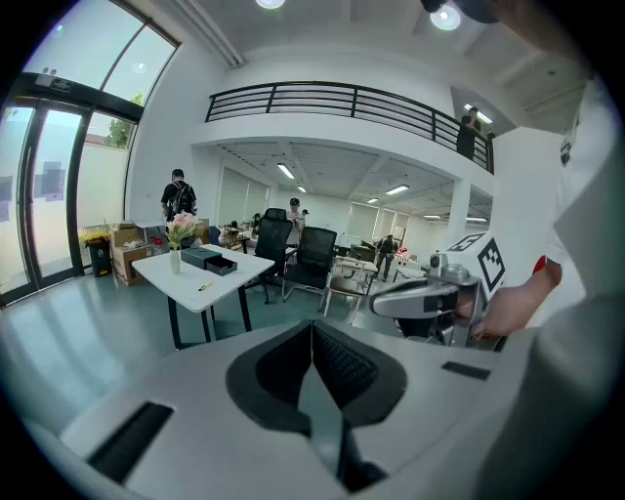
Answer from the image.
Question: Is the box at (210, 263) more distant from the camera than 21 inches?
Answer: Yes

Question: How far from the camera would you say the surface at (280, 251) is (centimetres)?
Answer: Close to 191.0 centimetres.

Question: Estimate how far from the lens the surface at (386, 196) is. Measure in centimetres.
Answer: Roughly 463.2 centimetres.

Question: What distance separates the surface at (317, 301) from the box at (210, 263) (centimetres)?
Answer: Looks like 160.8 centimetres.

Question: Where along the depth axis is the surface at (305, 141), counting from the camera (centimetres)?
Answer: It's roughly 223.3 centimetres from the lens.

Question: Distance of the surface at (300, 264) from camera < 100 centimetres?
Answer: No

